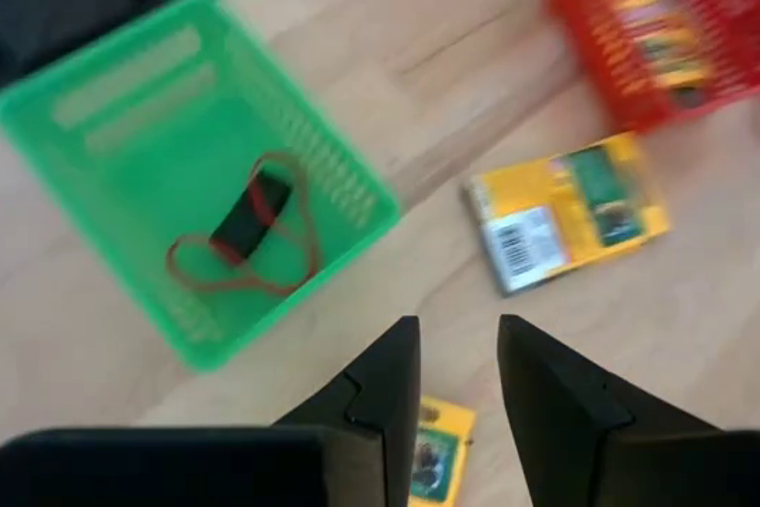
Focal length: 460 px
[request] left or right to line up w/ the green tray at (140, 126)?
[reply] Left.
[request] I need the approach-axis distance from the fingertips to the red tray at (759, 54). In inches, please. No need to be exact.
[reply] Approximately 9 inches.
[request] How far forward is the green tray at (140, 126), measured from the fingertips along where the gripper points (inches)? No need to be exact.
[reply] Approximately 6 inches.
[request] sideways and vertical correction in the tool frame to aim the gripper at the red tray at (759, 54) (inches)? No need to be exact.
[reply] Right 9 inches; up 3 inches.
